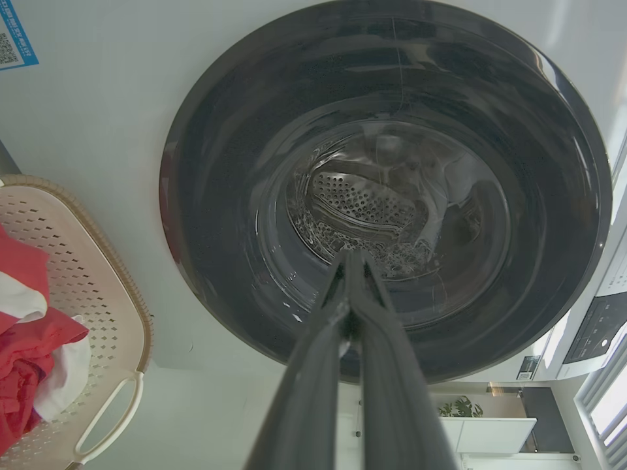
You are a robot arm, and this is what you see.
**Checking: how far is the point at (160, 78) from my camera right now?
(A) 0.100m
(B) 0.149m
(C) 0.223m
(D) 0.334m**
D

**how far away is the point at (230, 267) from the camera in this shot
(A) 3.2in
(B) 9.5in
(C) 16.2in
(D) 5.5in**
C

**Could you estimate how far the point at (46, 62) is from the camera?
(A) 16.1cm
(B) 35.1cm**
B

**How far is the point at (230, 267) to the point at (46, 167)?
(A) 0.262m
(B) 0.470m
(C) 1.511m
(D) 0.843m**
A

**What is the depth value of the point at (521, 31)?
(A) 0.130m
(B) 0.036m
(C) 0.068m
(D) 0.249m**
D

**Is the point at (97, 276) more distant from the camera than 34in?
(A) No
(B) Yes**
A

